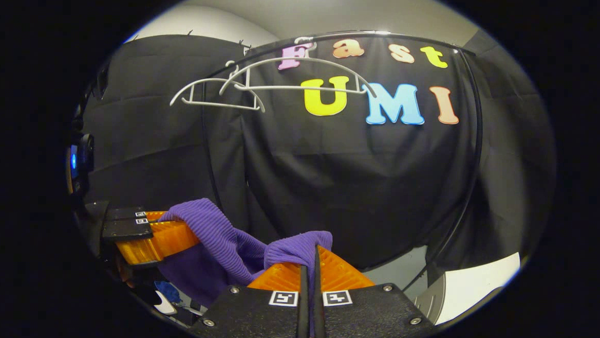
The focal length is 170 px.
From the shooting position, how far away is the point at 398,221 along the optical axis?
82.6 centimetres

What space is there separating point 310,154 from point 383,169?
1.398 ft

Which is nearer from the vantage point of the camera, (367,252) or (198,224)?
(198,224)

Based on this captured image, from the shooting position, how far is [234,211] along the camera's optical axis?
108.1 centimetres

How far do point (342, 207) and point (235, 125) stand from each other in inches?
37.67

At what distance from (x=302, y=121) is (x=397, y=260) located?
1.338 meters

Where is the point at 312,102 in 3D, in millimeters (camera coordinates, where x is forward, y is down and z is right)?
(927, -457, 68)

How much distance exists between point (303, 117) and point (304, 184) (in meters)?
0.456

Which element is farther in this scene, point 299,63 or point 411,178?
point 299,63

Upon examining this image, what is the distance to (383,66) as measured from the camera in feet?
2.417

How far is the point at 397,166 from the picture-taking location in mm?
779

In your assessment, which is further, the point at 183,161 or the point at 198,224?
the point at 183,161

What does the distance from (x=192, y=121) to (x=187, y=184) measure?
0.413 m

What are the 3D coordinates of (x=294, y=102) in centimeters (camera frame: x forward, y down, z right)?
(96.8, -48.0, -4.3)

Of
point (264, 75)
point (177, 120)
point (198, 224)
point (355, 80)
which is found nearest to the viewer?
point (198, 224)

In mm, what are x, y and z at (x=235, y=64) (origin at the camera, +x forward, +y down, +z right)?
(387, -368, -210)

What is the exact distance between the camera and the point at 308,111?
3.075 ft

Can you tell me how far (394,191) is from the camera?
805 mm

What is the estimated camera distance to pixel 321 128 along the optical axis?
91.3cm

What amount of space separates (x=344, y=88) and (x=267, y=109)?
0.523 m

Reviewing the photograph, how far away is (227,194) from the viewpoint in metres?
1.044

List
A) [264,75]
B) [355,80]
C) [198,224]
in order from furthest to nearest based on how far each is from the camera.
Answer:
[264,75] → [355,80] → [198,224]

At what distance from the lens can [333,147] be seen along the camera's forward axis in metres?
0.895
